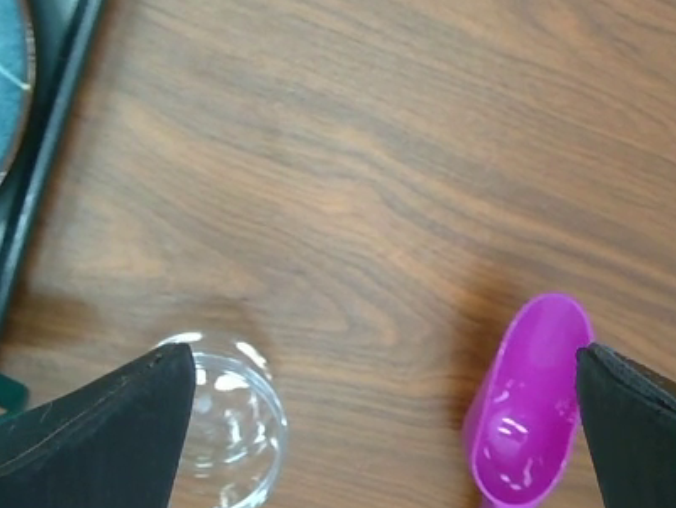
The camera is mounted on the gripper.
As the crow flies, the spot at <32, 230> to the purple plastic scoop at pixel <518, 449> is 28.3 centimeters.
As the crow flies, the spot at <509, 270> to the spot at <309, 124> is 13.9 centimeters.
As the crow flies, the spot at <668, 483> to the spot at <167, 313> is 29.1 centimeters.
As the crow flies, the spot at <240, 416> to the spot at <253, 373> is 2.5 centimeters.
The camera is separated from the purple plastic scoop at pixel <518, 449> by 36.9 centimeters.
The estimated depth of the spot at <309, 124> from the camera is 34.4 centimeters.
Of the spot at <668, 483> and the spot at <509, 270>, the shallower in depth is the spot at <668, 483>.
